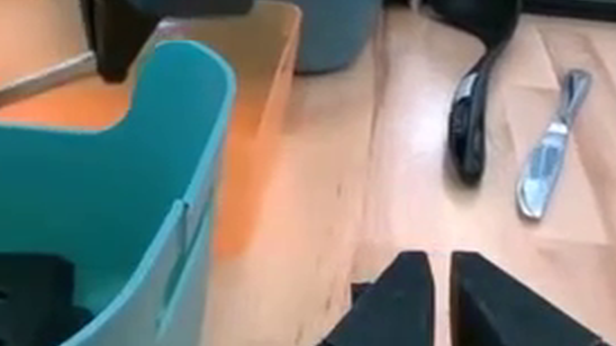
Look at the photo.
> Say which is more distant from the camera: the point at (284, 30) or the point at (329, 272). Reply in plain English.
Of the point at (284, 30) and the point at (329, 272), the more distant from the viewpoint is the point at (284, 30).
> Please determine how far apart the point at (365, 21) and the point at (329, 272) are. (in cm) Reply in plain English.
The point at (365, 21) and the point at (329, 272) are 24.7 centimetres apart.
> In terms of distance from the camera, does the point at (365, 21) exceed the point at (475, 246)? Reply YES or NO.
YES
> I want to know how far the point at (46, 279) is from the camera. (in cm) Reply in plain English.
Along the camera's viewing axis, the point at (46, 279) is 29.7 centimetres out.
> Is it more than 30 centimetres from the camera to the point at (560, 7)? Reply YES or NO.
YES
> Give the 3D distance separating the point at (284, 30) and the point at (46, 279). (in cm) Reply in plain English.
Going straight from the point at (284, 30) to the point at (46, 279) covers 22.1 centimetres.
